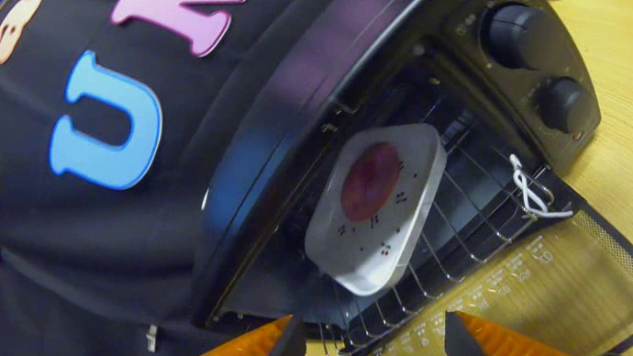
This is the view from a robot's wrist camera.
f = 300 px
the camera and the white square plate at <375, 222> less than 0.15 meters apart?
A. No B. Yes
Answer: A.
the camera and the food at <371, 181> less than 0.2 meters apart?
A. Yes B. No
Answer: B.
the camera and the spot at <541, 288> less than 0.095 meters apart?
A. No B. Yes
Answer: A.
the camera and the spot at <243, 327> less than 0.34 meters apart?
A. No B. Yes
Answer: B.
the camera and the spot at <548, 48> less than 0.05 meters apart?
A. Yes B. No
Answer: B.
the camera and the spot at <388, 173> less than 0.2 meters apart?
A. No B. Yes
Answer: A.
